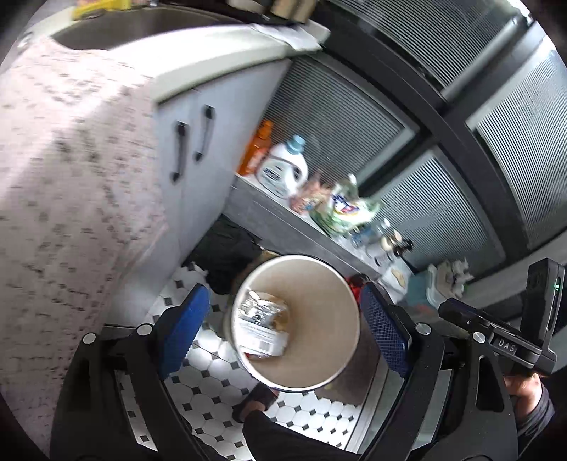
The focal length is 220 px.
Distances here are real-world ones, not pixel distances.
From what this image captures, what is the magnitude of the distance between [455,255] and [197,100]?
1.14 metres

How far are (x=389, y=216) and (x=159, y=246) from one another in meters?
0.83

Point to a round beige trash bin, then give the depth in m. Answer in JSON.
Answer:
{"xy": [319, 358], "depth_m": 0.384}

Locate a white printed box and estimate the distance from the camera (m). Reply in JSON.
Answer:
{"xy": [260, 335], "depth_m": 0.482}

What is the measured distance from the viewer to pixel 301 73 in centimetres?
56.3

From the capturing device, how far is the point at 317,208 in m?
0.83

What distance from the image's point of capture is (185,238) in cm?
67.0

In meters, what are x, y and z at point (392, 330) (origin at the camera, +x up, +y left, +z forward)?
(-0.045, -0.048, 0.079)

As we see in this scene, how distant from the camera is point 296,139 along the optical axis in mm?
661

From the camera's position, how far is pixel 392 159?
0.66 m

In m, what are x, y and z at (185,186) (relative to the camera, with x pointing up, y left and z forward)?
(0.083, 0.199, 0.408)

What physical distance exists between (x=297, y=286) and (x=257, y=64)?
45.4 centimetres

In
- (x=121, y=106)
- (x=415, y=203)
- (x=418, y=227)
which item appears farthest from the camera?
(x=418, y=227)

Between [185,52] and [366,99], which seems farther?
[366,99]

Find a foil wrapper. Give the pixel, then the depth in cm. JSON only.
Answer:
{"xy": [259, 305], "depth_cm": 51.4}

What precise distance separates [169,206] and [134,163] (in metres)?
0.22

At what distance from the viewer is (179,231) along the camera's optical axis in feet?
1.83

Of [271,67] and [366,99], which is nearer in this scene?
[271,67]

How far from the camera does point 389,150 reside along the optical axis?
25.13 inches

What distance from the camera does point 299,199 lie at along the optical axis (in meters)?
0.81
